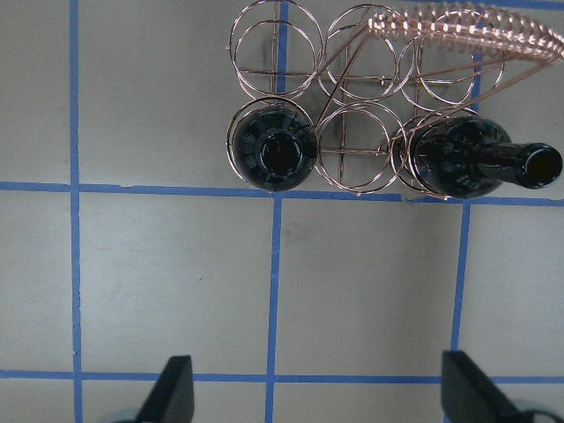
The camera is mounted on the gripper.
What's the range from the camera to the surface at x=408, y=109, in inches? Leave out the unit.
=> 19.4
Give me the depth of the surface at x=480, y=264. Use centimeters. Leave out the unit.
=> 52.0
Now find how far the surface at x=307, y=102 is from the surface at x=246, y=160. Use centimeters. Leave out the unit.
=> 18.8
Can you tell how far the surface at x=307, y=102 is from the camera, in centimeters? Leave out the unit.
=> 48.6
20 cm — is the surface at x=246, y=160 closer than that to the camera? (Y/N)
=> N
